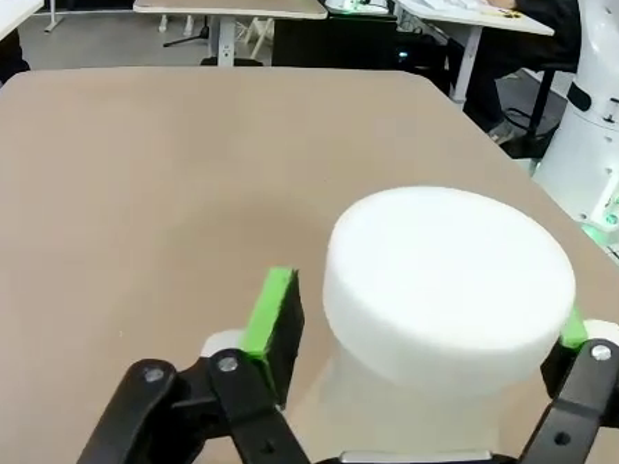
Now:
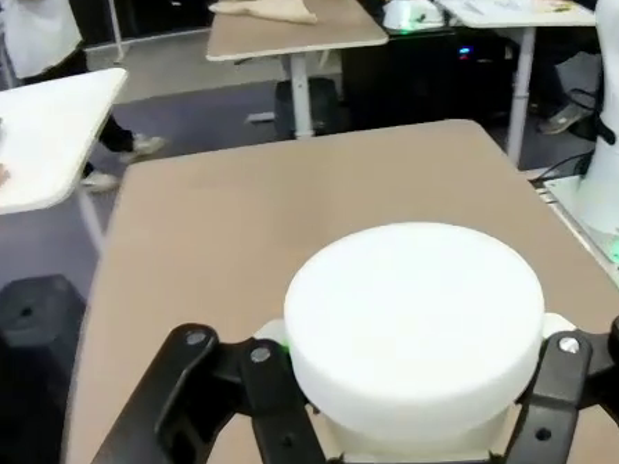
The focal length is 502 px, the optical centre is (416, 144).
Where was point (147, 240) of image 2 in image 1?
[10, 143]
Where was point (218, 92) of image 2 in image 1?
hidden
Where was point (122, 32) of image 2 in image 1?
[57, 0]
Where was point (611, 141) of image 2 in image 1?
[585, 107]
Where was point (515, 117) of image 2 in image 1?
hidden
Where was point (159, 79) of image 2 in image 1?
[86, 51]
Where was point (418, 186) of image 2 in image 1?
[355, 124]
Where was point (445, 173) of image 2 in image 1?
[388, 116]
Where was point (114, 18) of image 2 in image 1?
out of view
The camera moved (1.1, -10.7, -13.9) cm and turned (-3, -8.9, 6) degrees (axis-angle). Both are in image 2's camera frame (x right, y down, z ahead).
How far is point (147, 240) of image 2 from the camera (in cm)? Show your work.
Match in image 1: (10, 143)
Lens distortion: too large to triangulate
Depth: about 57.2 cm
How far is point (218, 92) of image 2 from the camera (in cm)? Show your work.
Match in image 1: hidden, so can't triangulate
Depth: about 314.0 cm
